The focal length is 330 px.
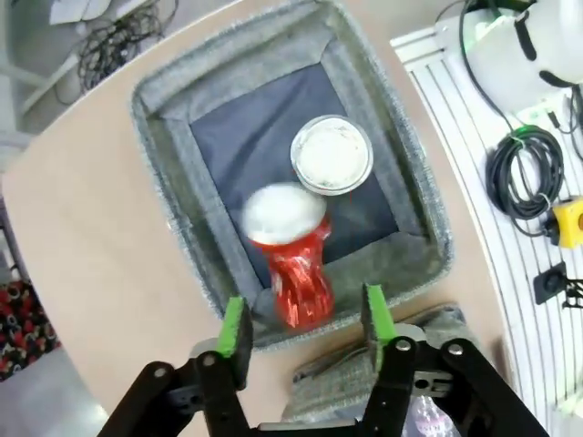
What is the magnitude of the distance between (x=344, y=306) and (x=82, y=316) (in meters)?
0.365

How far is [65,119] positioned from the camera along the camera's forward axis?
371mm

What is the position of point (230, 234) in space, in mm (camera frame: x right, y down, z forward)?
(-66, 12, 352)

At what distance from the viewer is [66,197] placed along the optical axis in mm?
381

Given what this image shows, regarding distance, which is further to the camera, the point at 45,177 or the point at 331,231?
the point at 45,177

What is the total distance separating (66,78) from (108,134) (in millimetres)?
1400

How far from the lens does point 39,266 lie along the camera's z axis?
39.6 cm

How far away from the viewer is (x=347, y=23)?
249mm

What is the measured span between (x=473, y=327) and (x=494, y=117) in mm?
325

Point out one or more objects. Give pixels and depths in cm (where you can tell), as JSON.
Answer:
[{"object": "red can", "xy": [297, 268]}, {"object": "basket", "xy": [164, 137], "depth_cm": 32.2}, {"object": "yellow box", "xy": [567, 224], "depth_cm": 40.6}]

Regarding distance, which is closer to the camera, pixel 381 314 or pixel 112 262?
pixel 381 314

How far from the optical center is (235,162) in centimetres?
34.8

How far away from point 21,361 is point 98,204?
2.804ft

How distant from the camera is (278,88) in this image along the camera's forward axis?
33.5 cm

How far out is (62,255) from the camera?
39.0cm

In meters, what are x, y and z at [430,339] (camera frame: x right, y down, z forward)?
(0.133, 0.111, 0.286)

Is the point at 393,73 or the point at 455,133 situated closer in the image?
the point at 393,73

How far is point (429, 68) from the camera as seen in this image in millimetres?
450
